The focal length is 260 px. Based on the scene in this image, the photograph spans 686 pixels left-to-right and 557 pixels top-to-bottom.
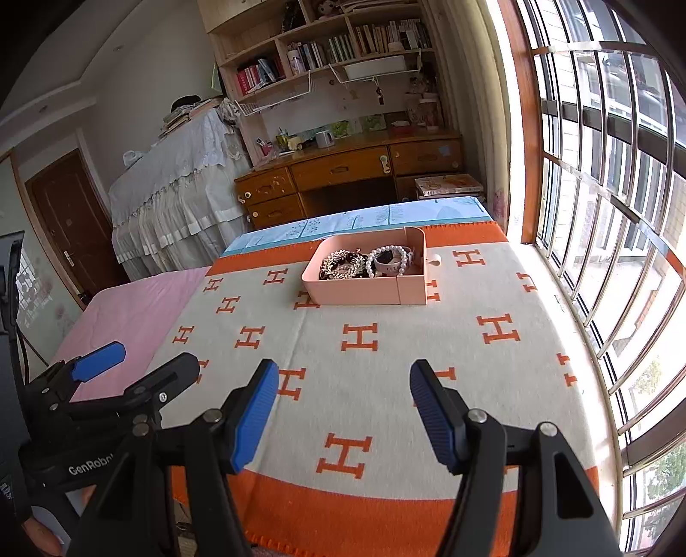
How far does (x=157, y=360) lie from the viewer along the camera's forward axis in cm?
39.6

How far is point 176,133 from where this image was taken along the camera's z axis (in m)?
1.218

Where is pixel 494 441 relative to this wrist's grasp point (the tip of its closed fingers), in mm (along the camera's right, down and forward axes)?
(44, 7, -70)

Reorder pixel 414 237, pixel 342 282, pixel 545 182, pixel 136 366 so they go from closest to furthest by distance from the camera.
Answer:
1. pixel 342 282
2. pixel 414 237
3. pixel 136 366
4. pixel 545 182

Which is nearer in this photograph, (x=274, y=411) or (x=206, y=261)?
(x=274, y=411)

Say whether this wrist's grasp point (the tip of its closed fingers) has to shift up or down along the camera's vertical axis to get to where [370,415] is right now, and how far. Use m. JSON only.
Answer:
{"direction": "down", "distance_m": 0.086}

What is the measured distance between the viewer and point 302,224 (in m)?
0.652

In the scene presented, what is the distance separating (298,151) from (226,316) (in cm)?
126.8

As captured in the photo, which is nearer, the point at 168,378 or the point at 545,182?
the point at 168,378

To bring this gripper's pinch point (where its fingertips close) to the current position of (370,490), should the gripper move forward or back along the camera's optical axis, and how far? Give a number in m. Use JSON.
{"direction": "forward", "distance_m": 0.056}

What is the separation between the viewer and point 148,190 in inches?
54.48

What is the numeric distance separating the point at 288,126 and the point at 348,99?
44.3 cm

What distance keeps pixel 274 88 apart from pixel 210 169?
2.009 ft

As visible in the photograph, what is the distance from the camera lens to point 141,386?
0.093m

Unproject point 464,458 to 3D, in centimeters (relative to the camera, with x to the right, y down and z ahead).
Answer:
(3.6, 4.8, 6.0)

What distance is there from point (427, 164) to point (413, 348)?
1041mm

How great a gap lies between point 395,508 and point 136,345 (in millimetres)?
920

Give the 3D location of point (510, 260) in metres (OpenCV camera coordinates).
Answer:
(0.264, -0.055, 0.353)

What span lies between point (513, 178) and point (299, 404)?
784 mm

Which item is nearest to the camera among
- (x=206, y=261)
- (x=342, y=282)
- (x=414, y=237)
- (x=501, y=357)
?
(x=501, y=357)

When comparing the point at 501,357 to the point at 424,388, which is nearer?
the point at 424,388

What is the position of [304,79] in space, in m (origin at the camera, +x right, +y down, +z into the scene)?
(-0.224, -1.218, 1.092)

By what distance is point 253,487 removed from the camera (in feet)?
0.673

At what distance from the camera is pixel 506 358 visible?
0.799 feet

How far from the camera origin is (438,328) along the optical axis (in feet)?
0.996

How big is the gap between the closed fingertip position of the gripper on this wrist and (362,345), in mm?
189

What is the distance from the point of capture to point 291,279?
18.41 inches
